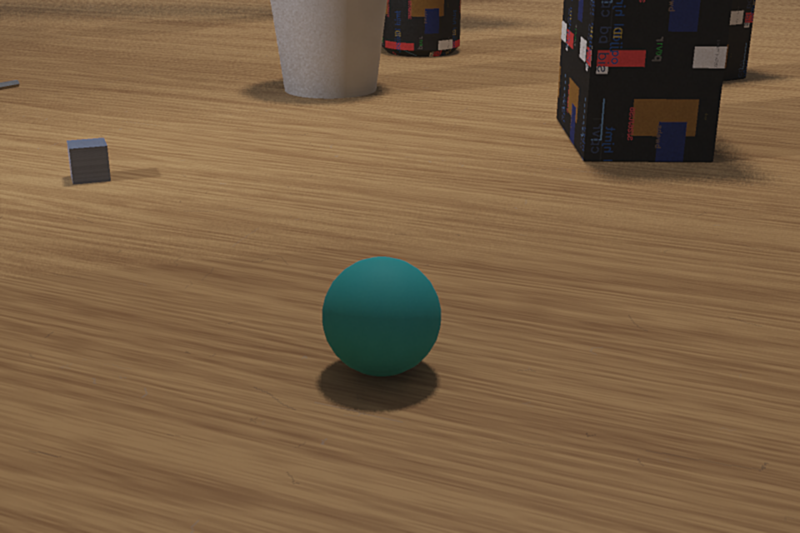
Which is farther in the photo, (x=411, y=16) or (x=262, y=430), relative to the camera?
(x=411, y=16)

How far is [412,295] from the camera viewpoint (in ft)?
0.851

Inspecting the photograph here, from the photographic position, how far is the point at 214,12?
1073 mm

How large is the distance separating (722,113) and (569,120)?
0.123m

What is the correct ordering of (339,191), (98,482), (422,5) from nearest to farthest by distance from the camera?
(98,482) < (339,191) < (422,5)

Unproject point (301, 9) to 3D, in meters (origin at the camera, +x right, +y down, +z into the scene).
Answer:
(-0.061, -0.158, 0.612)

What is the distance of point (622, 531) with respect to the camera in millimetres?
208

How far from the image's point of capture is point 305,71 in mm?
630

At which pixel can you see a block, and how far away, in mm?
(88, 161), 448 mm

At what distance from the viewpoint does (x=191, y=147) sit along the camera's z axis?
514mm

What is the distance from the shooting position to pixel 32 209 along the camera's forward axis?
1.359 ft

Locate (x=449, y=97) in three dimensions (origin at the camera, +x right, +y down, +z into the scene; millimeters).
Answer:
(32, -110, 642)

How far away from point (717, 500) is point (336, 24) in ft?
1.496

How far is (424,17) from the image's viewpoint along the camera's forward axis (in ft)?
2.551

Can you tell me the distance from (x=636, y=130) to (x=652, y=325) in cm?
20.0

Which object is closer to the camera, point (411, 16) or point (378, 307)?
point (378, 307)

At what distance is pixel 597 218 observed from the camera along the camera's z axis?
407 mm

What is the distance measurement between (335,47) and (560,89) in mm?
147
